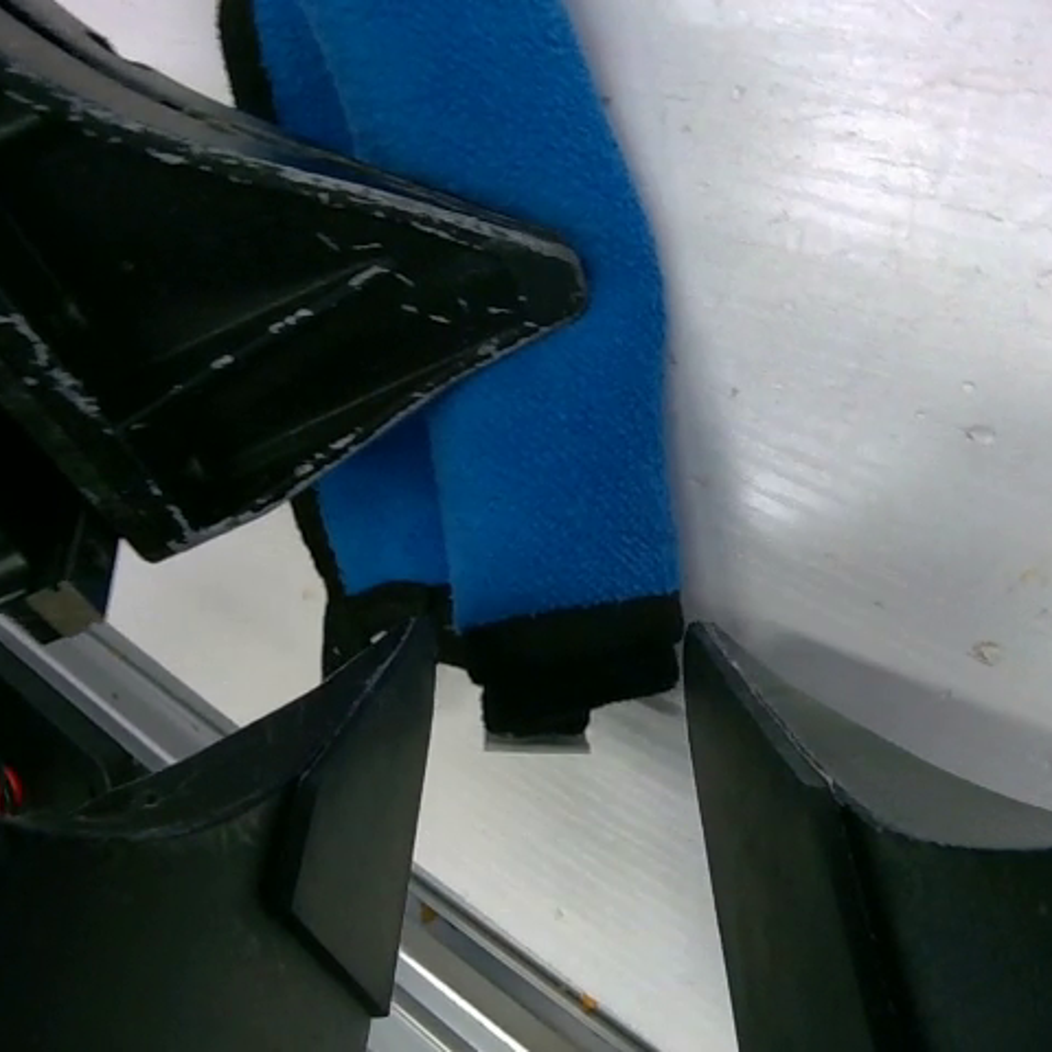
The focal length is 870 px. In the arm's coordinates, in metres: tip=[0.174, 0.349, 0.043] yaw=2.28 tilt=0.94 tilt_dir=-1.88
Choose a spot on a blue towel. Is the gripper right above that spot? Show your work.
Blue towel: at (516, 502)
Where the gripper would land: (597, 630)
Offset right in the picture: about -0.015 m
Offset up in the picture: about 0.023 m
Picture right, in the arm's axes = (cos(yaw), sin(yaw)) = (cos(2.28), sin(2.28)) = (-0.651, 0.759)
Picture up, in the arm's axes = (-sin(yaw), cos(yaw)) = (-0.759, -0.651)
Move = offset right * picture right + offset up * picture up = -0.015 * (-0.651, 0.759) + 0.023 * (-0.759, -0.651) = (-0.008, -0.026) m
Target = tip + move = (0.174, 0.349) + (-0.008, -0.026) = (0.166, 0.323) m
Distance to move = sqrt((-0.008)^2 + (-0.026)^2) = 0.027 m
Lined up (within 0.02 m)? 0.027 >= 0.02, so no
